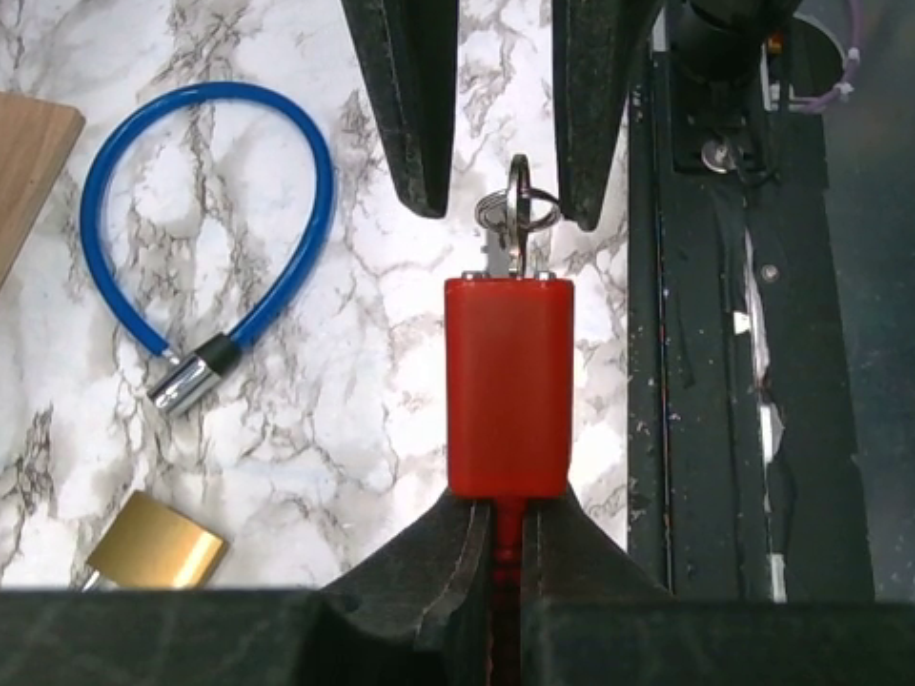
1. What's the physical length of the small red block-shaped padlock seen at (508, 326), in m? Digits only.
0.030
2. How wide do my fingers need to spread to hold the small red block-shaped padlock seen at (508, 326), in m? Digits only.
0.017
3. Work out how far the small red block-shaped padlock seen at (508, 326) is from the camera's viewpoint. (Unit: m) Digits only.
0.100
